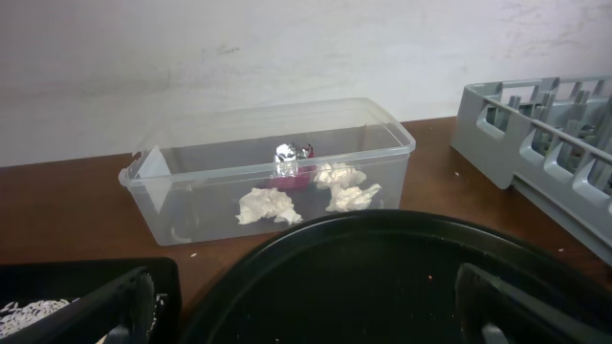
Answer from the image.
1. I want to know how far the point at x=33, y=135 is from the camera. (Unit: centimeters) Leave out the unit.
56.0
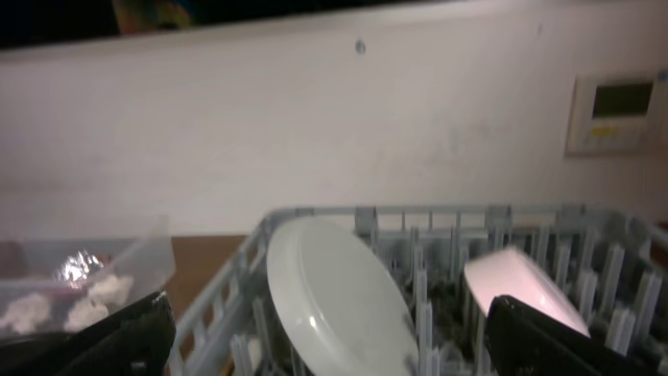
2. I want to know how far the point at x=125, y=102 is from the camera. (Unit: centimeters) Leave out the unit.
63.6
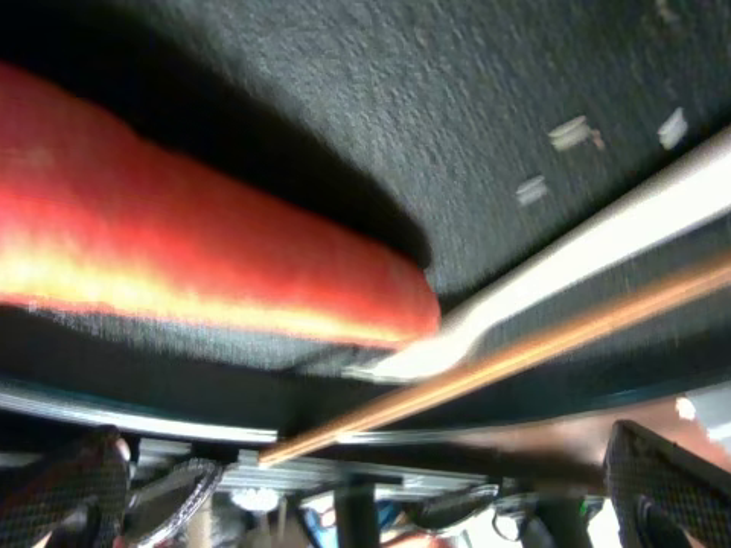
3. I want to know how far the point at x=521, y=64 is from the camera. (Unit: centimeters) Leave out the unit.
8.2
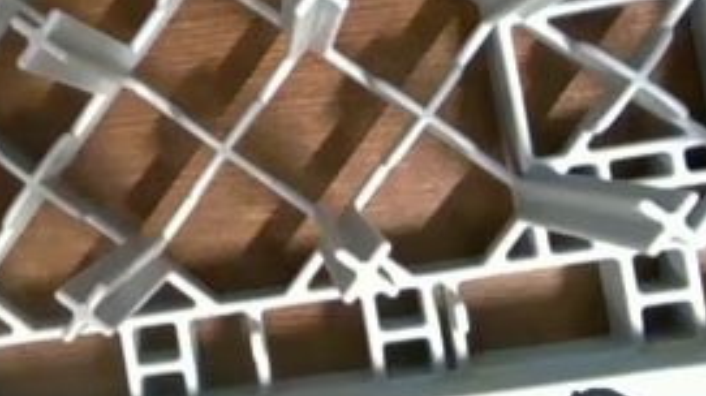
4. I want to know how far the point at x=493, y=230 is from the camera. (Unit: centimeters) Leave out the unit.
26.1
